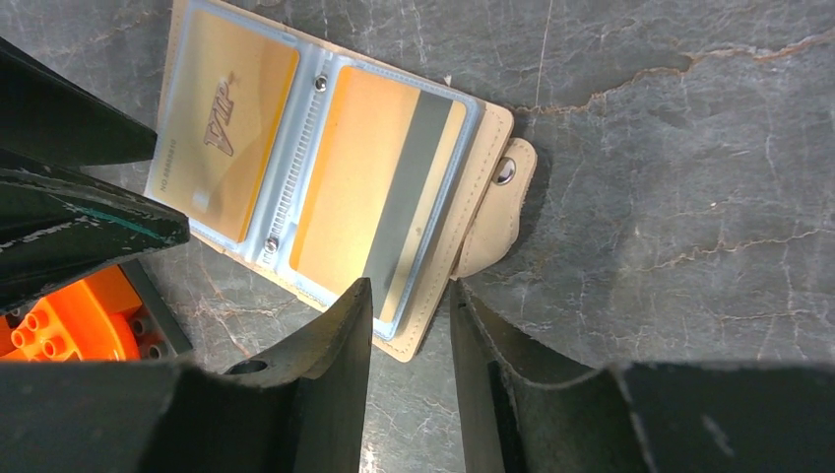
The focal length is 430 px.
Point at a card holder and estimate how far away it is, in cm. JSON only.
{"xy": [329, 186], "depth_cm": 16.7}
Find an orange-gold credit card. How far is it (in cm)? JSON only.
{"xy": [224, 108], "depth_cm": 17.8}
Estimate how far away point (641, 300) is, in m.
0.142
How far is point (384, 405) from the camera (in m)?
0.182
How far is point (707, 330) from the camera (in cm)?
13.6
